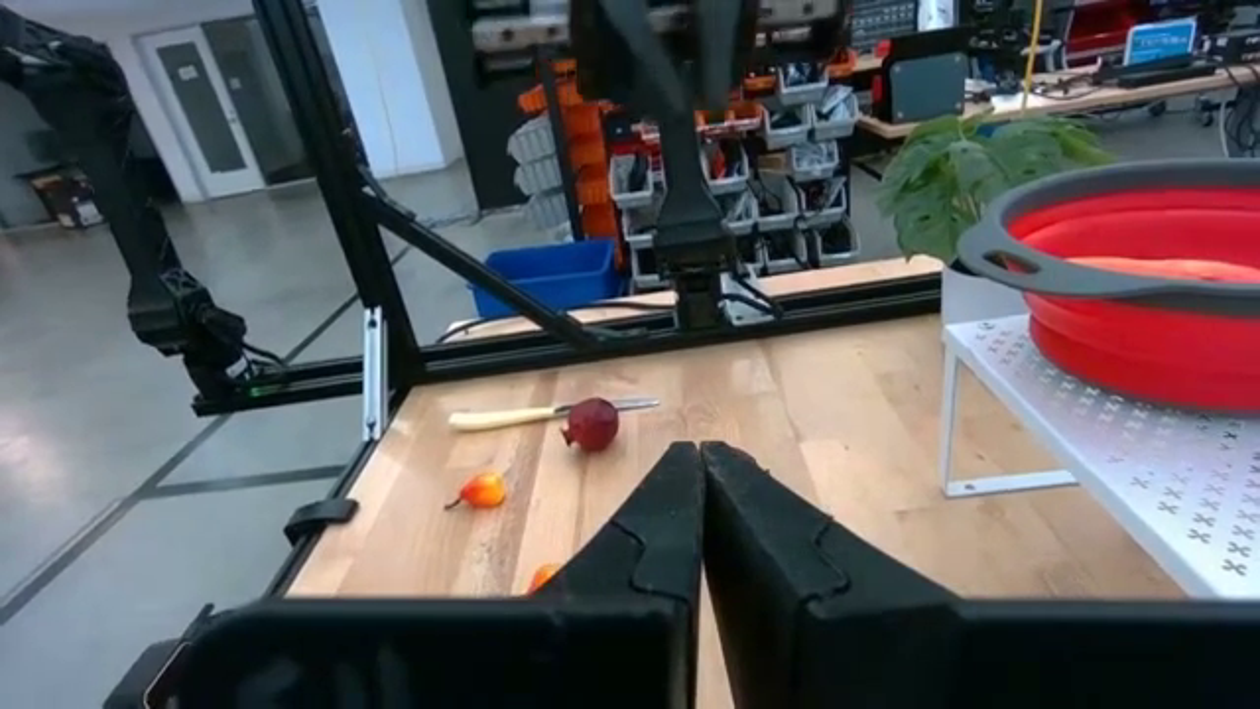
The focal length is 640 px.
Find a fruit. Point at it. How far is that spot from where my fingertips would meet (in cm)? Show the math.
Where the fingertips would meet: at (693, 465), depth: about 10.9 cm
Fruit: at (593, 414), depth: about 57.8 cm
Forward = object depth - fingertip depth = 57.8 - 10.9 = 46.9 cm
Right of the fingertips: about -4.5 cm
Down from the fingertips: about 3.3 cm
Total distance = sqrt(forward^2 + right^2 + down^2) = sqrt(46.9^2 + (-4.5)^2 + 3.3^2) = 47.2 cm
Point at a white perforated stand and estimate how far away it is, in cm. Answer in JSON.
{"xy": [1162, 461], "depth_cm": 27.8}
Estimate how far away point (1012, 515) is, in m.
0.443
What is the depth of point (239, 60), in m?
4.855
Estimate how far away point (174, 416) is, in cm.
264.6
